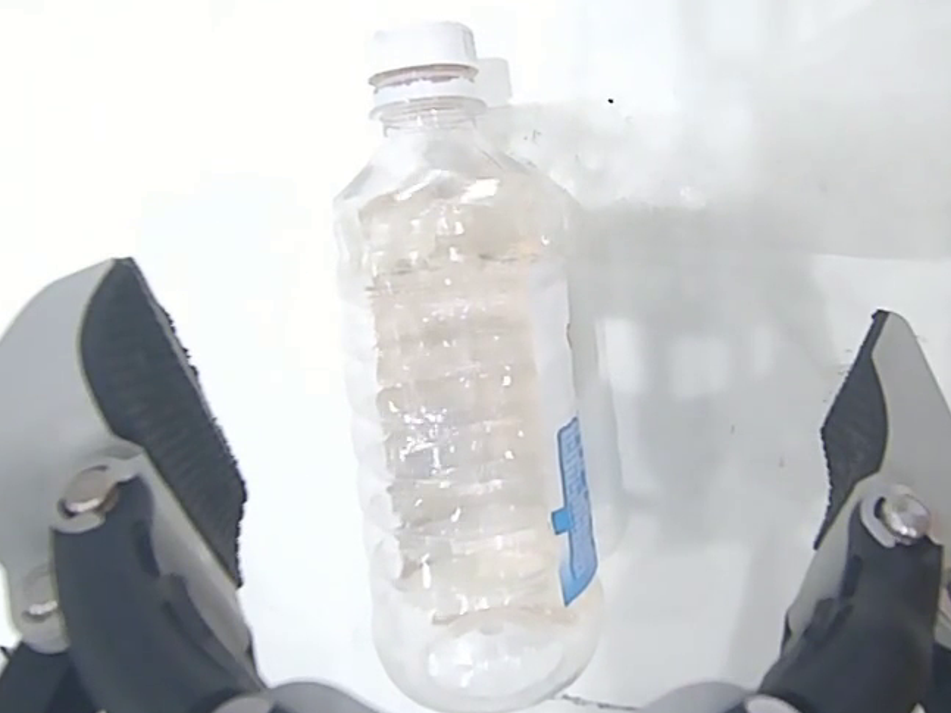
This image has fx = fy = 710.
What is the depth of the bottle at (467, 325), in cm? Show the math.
Real size: about 18.0 cm
Edge pixels: (435, 23), (509, 712)
Apparent size = sqrt((509 - 435)^2 + (712 - 23)^2) = 693 px
Depth = focal length * real size / apparent size = 710 * 18.0 / 693 = 18.4 cm
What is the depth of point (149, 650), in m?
0.070
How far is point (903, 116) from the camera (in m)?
0.209
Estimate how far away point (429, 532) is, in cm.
17.9
